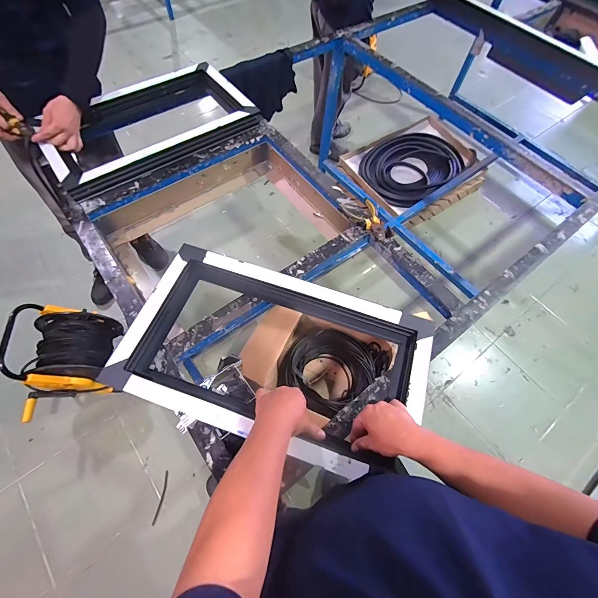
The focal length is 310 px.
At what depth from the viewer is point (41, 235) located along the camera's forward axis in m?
1.72

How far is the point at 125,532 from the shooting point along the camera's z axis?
117.4cm

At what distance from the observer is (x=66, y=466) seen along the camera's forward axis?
1281mm

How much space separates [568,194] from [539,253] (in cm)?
32.3

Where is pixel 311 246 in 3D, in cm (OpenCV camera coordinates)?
(7.6, -32.3, 191.0)

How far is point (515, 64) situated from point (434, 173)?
62.5cm

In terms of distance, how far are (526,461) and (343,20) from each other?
2104mm

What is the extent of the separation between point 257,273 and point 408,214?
4.199 feet

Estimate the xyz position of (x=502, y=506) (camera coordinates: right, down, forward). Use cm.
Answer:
(25.5, 26.0, 39.1)

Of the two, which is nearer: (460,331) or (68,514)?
(460,331)

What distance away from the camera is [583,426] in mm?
1432

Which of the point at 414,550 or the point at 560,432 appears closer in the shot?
the point at 414,550

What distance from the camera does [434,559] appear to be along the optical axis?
9.93 inches

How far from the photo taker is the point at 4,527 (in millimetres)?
1286

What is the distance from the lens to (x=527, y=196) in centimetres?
213.1

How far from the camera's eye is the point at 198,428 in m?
0.60

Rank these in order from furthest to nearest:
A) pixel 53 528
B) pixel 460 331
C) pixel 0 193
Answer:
pixel 0 193 → pixel 53 528 → pixel 460 331

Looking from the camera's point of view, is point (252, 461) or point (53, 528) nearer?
point (252, 461)

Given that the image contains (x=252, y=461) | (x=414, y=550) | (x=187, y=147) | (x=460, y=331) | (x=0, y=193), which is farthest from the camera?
(x=0, y=193)

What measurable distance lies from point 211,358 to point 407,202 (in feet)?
4.47

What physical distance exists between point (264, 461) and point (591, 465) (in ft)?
5.57

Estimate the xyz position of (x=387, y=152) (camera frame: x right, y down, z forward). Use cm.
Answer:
(58.4, -96.7, 205.5)

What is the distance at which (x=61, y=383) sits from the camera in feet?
3.70
